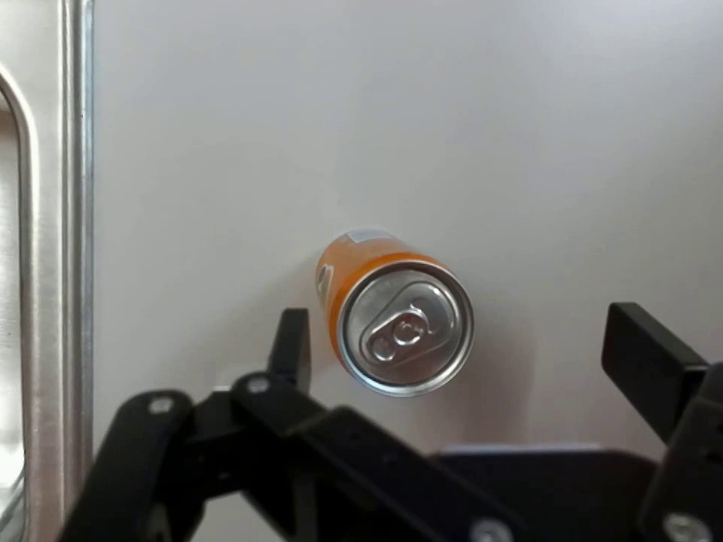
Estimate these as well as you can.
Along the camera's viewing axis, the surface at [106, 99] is 27 cm out.
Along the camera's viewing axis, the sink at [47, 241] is 27 cm out.
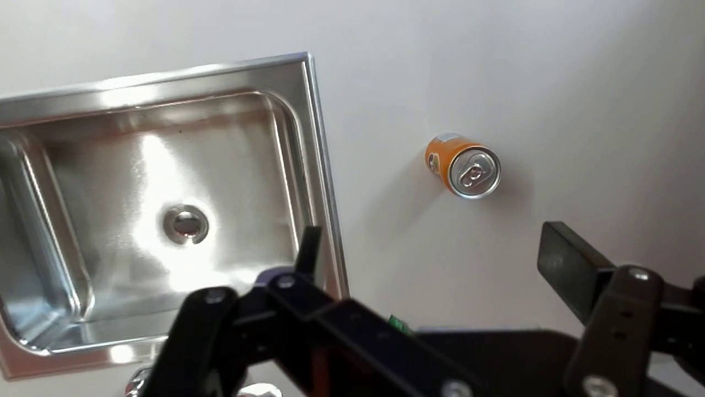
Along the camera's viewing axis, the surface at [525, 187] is 51 cm out.
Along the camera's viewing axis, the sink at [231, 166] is 57 cm out.
